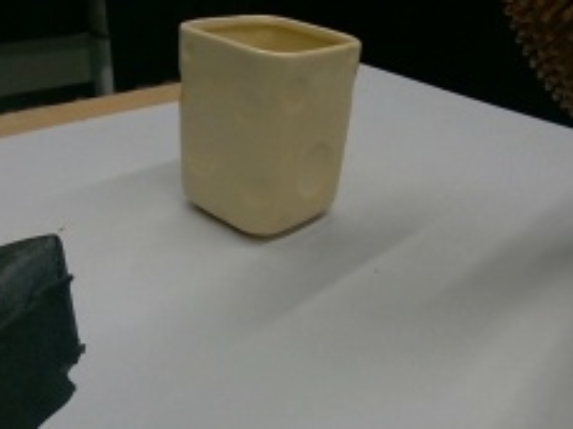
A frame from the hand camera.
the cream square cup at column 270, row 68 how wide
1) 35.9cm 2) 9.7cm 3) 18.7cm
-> 2) 9.7cm
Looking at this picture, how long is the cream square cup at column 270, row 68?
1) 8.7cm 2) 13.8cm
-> 2) 13.8cm
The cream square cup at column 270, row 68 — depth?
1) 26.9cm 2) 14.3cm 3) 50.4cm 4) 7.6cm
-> 1) 26.9cm
